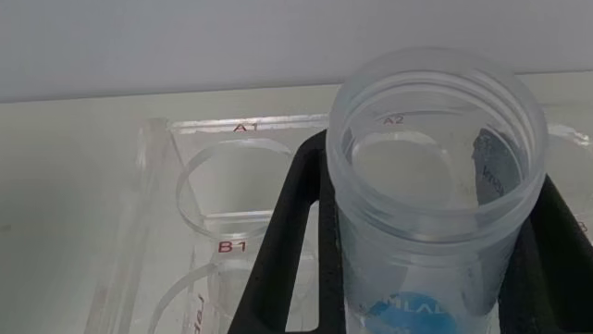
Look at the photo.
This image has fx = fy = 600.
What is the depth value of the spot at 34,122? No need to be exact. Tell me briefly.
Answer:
About 29 cm.
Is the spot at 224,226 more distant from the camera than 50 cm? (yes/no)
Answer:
No
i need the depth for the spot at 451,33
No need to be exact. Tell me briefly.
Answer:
It's 25 cm away.
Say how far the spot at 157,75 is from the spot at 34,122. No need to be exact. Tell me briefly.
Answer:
About 6 cm.
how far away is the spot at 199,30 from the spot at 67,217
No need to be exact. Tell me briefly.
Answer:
I'd say 9 cm.
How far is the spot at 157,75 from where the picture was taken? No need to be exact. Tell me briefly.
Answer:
Roughly 28 cm.
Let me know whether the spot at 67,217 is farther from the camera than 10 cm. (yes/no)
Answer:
Yes
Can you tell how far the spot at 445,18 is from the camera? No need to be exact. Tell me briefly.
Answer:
That's 25 cm.
